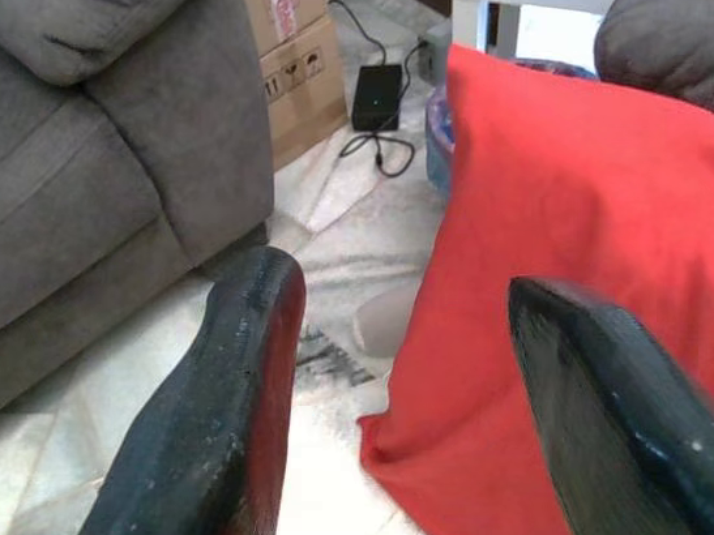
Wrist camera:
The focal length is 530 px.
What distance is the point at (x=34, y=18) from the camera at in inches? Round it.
The camera is separated from the point at (x=34, y=18) by 20 inches.
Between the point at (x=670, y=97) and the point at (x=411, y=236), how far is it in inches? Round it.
The distance of the point at (x=411, y=236) from the point at (x=670, y=97) is about 24 inches.
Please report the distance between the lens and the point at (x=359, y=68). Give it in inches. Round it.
The distance from the camera to the point at (x=359, y=68) is 49 inches.
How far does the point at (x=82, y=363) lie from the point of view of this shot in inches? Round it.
Seen from the camera, the point at (x=82, y=363) lies at a depth of 33 inches.
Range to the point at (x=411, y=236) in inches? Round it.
The estimated depth of the point at (x=411, y=236) from the camera is 37 inches.
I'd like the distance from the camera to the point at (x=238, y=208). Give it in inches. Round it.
Looking through the camera, the point at (x=238, y=208) is about 32 inches away.
